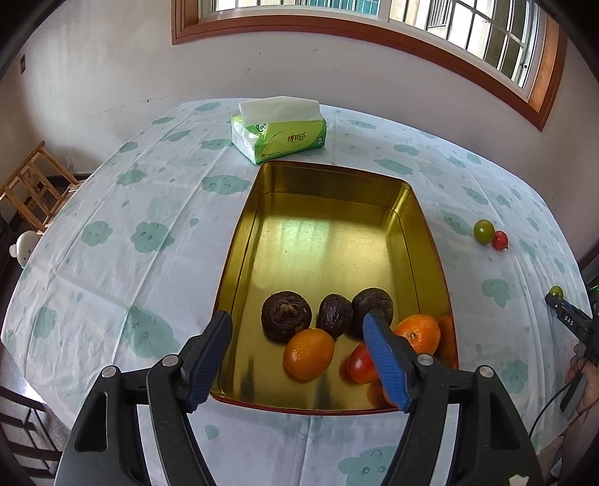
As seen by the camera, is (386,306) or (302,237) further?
(302,237)

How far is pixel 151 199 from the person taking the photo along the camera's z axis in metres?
0.27

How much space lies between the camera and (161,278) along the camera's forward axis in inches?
7.92

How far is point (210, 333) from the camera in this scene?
0.09m

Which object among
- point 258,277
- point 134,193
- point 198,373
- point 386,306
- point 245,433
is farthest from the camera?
point 134,193

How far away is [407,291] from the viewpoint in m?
0.21

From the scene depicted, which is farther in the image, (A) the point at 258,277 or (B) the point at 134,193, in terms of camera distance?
(B) the point at 134,193

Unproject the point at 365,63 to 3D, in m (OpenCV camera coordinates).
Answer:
(0.223, -0.627, 0.543)

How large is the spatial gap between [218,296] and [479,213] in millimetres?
425

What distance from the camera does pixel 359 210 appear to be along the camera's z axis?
10.82 inches

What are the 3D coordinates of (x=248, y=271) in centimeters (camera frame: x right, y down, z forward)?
(-4.6, 1.6, 21.4)

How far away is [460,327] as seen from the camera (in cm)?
19.1

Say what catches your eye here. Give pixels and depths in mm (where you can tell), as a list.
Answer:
- green tissue pack (279, 131): 298 mm
- gold tin tray (330, 170): 248 mm
- wooden chair (33, 186)
- red tomato (359, 365): 148 mm

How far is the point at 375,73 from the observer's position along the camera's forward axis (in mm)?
561

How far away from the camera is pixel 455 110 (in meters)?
0.57

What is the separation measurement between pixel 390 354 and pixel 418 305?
0.496 feet

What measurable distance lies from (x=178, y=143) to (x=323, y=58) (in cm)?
56.9

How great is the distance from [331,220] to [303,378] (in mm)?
175
